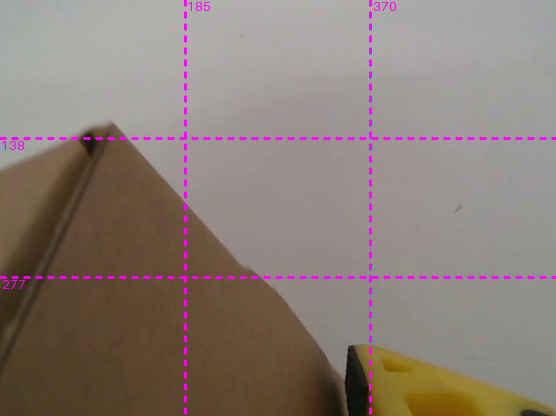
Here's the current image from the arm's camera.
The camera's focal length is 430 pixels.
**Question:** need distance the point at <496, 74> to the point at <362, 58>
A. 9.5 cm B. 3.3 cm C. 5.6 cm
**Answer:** A.

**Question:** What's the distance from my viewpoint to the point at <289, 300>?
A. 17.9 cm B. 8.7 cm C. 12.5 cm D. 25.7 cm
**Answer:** D.

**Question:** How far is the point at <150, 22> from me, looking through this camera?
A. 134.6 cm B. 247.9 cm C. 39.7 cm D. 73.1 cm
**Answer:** C.

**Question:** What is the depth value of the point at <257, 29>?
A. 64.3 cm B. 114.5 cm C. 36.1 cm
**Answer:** C.

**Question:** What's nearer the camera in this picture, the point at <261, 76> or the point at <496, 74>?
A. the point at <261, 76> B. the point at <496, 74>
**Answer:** B.

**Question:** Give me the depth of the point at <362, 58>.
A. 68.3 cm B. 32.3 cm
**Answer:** B.

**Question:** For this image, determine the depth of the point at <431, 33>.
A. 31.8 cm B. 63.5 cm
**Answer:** A.

